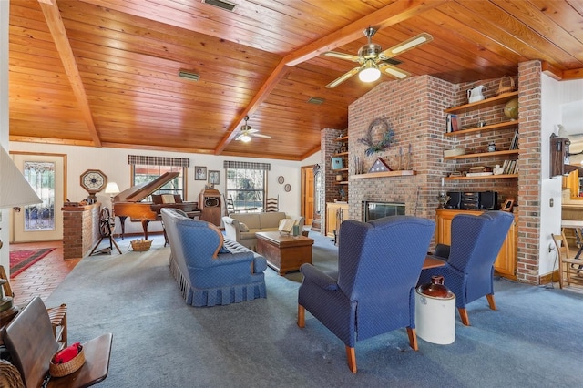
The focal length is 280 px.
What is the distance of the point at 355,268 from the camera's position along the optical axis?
181 centimetres

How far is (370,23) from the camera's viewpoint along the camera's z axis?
304 cm

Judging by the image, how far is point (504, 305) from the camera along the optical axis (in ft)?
9.75

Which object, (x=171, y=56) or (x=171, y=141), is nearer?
(x=171, y=56)

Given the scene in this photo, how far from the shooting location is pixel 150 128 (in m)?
6.71

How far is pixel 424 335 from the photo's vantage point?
89.4 inches

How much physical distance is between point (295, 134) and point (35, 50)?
5.39 metres

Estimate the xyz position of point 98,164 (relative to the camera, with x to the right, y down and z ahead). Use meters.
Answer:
(-4.95, -0.76, 7.08)

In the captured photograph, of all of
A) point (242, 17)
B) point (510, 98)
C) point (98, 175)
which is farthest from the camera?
point (98, 175)

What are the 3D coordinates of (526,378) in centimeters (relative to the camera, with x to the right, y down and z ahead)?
(157, 123, 184)

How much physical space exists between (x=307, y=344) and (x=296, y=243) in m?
1.91

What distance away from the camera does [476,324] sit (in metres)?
2.55

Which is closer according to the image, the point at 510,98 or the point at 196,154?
the point at 510,98

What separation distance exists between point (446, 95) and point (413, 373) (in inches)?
177

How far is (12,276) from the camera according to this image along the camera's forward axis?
153 inches

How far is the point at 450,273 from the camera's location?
260cm

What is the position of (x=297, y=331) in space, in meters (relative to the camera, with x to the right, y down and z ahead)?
(0.05, 1.21, 2.44)

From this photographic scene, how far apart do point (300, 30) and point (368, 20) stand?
0.90 m

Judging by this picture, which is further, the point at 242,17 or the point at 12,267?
the point at 12,267

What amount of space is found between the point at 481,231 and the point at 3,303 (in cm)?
320

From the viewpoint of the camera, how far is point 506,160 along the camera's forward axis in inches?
160

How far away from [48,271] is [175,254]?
216cm

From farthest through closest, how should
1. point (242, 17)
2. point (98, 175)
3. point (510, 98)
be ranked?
point (98, 175) > point (510, 98) > point (242, 17)
